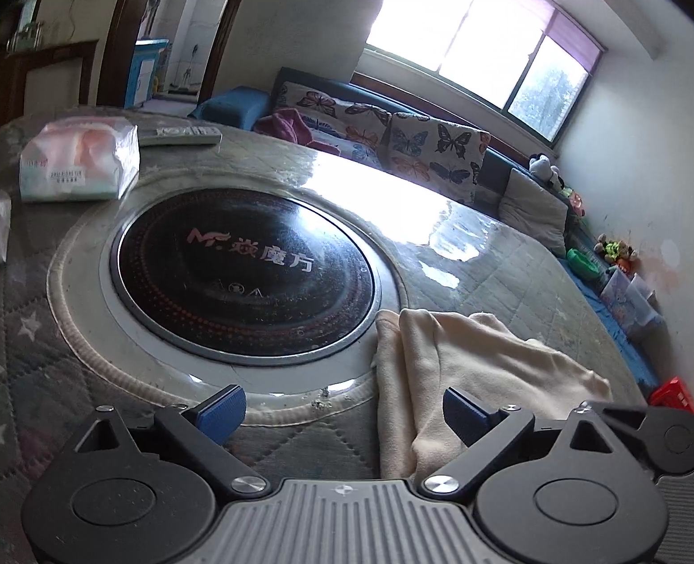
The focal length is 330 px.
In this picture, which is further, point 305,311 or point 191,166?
point 191,166

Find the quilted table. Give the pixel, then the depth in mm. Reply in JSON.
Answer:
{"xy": [499, 262], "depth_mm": 462}

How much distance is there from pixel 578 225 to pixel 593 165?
65.7 cm

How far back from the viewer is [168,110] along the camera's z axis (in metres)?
2.490

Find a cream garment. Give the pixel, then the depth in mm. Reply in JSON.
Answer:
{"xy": [485, 357], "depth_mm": 244}

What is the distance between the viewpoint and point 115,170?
231 millimetres

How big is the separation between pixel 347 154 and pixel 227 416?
5.064ft

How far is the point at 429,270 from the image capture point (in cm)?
35.1

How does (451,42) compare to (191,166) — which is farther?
(451,42)

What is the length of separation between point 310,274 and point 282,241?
1.86 inches

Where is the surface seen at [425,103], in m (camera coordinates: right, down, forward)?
(0.551, -1.279, 2.059)

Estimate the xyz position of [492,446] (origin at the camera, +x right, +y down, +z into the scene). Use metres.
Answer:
(0.038, 0.042, 0.072)

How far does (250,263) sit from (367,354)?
118 millimetres

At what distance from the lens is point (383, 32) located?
6.760 feet

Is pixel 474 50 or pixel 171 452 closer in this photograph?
pixel 171 452

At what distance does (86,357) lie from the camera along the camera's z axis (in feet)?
0.461

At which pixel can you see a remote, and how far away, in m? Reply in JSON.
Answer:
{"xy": [179, 135], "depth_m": 0.379}

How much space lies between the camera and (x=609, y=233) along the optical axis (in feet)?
6.279

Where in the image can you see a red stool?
(674, 391)

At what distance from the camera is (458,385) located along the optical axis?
7.86 inches

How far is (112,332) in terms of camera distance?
0.162 m

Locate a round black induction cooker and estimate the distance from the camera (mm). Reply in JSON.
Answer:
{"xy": [245, 272], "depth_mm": 250}
